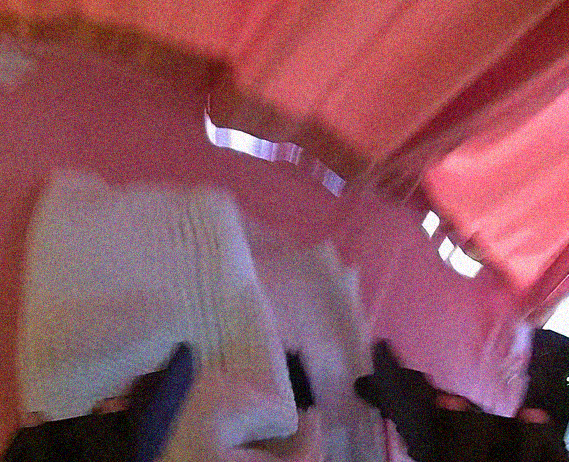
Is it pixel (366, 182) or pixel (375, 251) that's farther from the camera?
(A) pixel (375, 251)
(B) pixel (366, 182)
B

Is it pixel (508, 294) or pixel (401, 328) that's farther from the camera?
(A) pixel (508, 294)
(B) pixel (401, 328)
A

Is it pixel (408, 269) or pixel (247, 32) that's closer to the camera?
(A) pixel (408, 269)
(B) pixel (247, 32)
B

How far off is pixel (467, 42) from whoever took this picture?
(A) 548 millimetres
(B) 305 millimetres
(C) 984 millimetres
B

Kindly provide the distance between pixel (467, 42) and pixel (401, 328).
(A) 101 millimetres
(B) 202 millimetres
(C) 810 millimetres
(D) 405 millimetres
D

